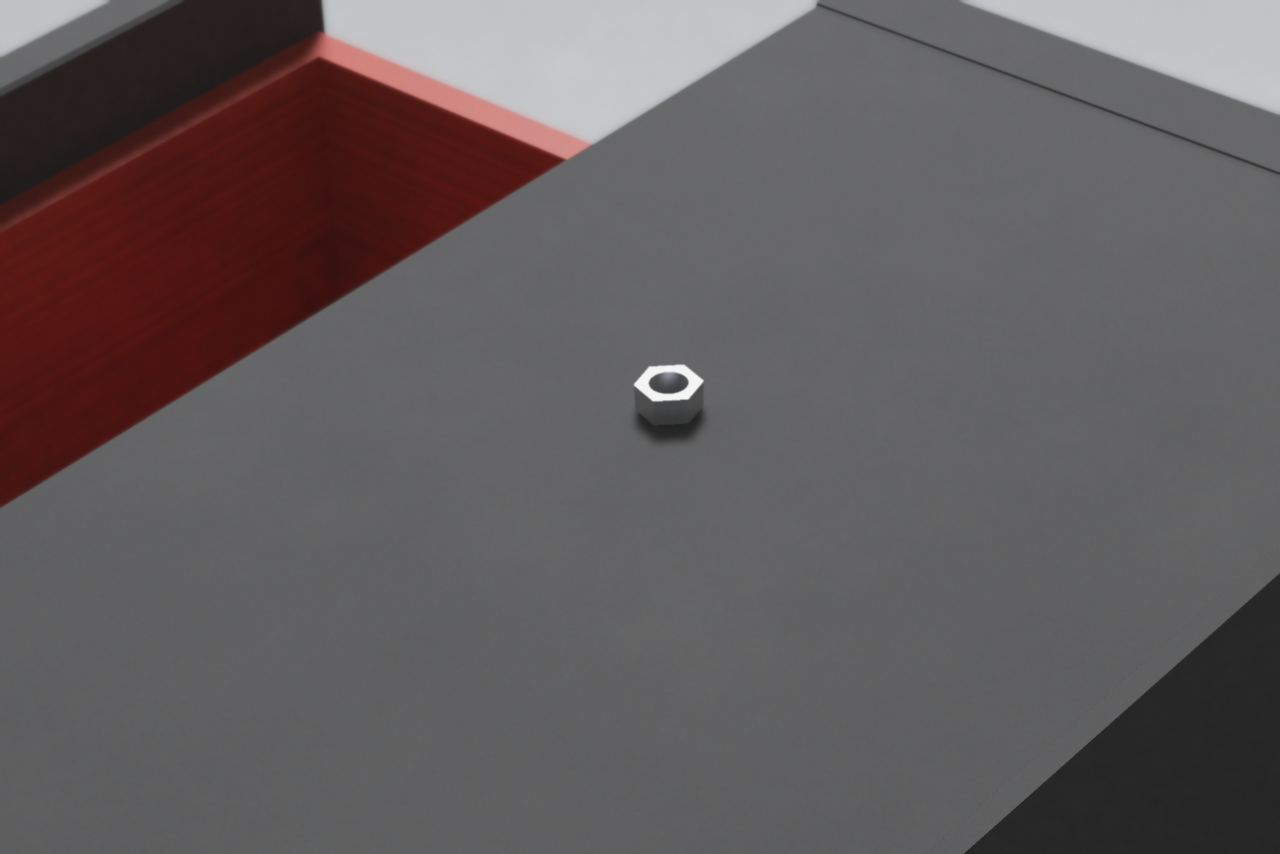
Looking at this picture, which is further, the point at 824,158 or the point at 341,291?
the point at 341,291

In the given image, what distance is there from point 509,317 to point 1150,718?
0.14 metres

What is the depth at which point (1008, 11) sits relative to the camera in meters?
3.36

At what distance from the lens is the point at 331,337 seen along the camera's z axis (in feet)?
1.95

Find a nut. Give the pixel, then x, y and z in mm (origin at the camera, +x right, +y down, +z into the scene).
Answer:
[669, 395], at (5, -5, 569)

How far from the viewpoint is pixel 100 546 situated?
549mm

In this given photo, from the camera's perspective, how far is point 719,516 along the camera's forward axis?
0.55 metres

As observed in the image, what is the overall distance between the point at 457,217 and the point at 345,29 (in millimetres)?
2643

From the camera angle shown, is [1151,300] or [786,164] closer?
[1151,300]

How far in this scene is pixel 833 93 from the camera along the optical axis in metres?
0.66

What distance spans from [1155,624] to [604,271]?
0.427 feet

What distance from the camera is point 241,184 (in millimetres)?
760

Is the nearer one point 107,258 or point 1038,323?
point 1038,323

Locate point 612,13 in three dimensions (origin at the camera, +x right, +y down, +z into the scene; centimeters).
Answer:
(-2.6, -39.3, 338.1)

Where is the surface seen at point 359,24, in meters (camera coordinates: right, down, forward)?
(-0.266, -0.382, 3.377)

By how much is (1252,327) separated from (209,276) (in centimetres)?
26.0

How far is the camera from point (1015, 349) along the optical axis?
1.924 ft

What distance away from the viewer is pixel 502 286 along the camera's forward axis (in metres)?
0.61
